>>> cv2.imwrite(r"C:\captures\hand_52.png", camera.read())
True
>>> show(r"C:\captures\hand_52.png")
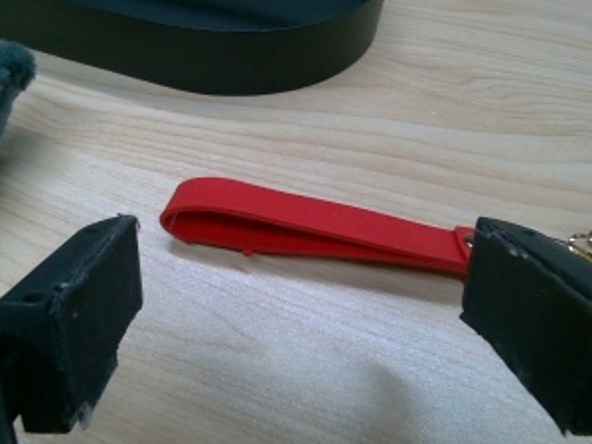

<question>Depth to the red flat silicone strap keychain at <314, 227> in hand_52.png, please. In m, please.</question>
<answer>0.126 m.</answer>
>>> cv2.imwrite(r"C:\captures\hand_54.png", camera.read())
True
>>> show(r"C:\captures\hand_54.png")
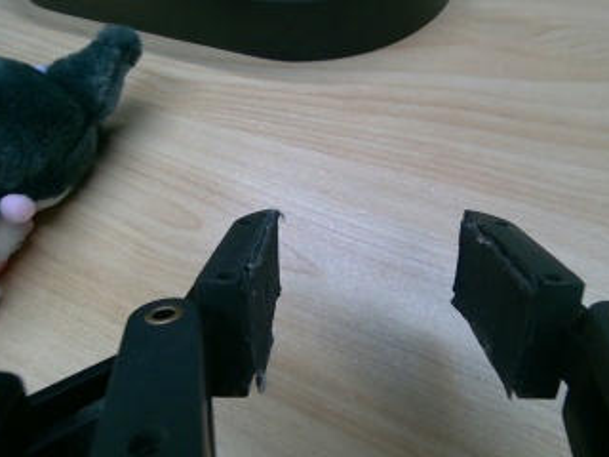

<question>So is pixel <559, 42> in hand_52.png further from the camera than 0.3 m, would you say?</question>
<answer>No.</answer>
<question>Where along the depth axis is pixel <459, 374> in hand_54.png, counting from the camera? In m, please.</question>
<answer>0.117 m.</answer>
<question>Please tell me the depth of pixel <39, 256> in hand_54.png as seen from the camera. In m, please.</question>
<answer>0.162 m.</answer>
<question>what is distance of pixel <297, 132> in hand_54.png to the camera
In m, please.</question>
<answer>0.177 m.</answer>
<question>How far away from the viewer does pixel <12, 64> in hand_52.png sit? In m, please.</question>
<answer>0.137 m.</answer>
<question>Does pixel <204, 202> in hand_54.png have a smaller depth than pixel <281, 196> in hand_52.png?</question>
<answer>No.</answer>
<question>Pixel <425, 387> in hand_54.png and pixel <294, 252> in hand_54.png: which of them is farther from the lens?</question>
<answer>Pixel <294, 252> in hand_54.png.</answer>
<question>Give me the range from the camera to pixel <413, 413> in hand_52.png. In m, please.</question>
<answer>0.115 m.</answer>
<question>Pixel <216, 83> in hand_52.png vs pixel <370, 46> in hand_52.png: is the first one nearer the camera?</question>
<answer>Yes.</answer>
